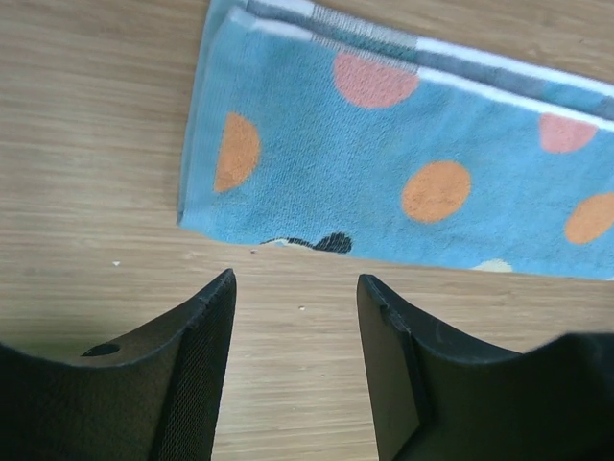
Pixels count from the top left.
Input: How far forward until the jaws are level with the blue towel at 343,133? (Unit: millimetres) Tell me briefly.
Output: Looks like 91mm.
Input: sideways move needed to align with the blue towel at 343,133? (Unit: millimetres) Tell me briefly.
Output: That's 24mm right.
